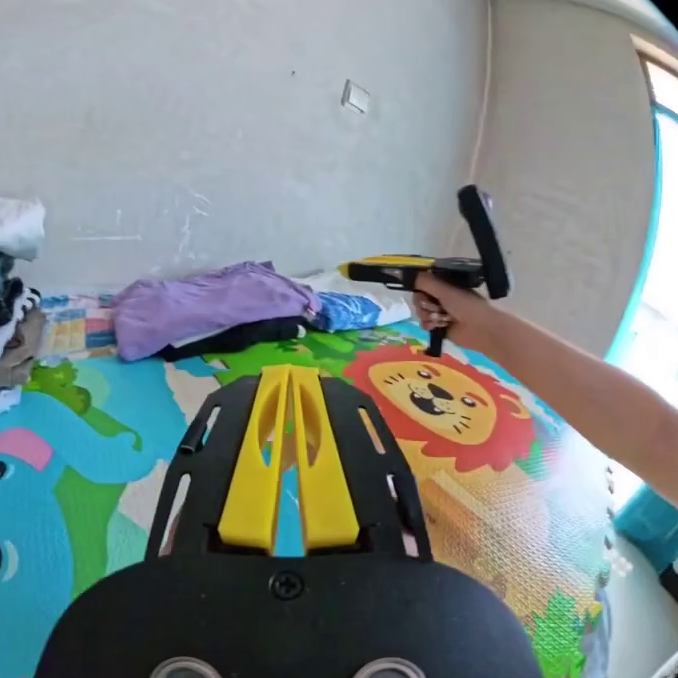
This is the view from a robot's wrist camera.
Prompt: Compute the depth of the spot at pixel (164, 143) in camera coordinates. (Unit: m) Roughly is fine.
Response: From the lens, the spot at pixel (164, 143) is about 0.48m away.

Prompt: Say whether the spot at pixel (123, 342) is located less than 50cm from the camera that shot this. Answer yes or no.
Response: Yes.

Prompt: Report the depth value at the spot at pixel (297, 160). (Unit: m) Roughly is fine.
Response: The range from the camera to the spot at pixel (297, 160) is 0.75m.

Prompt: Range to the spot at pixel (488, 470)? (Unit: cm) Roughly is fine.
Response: The spot at pixel (488, 470) has a depth from the camera of 32cm.

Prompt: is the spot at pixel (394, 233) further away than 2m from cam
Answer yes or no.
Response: No.

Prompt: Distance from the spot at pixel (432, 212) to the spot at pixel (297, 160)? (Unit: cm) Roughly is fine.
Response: The distance separating the spot at pixel (297, 160) and the spot at pixel (432, 212) is roughly 88cm.

